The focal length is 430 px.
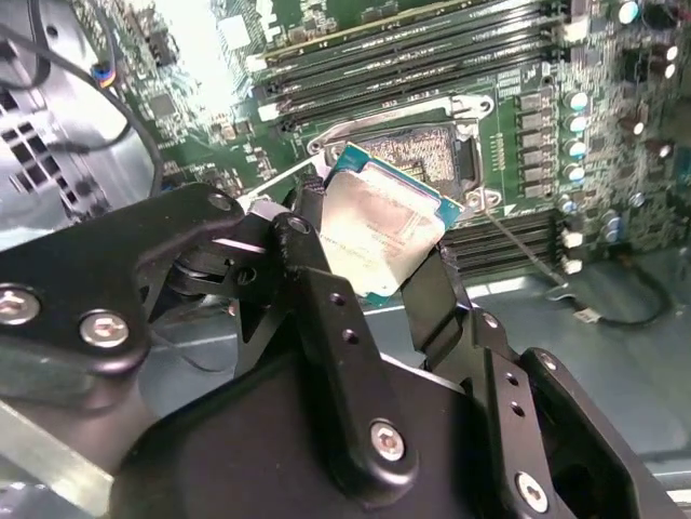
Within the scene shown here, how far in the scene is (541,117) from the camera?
222 millimetres

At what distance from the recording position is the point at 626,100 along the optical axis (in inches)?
8.73

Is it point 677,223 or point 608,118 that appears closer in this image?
point 608,118

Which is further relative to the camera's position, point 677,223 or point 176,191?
point 677,223

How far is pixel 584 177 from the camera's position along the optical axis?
0.807ft

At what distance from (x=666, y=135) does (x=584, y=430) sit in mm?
206

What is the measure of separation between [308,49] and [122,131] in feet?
0.390

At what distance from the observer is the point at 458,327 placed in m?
0.120

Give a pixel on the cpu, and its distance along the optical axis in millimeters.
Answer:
(384, 229), 140 millimeters

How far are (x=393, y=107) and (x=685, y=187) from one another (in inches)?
6.83

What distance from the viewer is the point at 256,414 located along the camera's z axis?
6.3 cm

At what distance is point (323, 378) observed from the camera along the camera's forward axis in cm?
7.0

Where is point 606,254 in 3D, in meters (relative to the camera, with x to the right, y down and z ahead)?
(0.170, -0.002, 0.275)

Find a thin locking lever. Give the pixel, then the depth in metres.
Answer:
(519, 245), 0.271 metres

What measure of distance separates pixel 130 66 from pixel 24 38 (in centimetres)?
4.5

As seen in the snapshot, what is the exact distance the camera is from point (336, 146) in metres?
0.237

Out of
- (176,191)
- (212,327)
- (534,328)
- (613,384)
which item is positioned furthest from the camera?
(212,327)

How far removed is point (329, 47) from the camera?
0.693 feet

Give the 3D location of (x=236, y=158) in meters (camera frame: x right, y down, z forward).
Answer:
(-0.062, -0.058, 0.249)
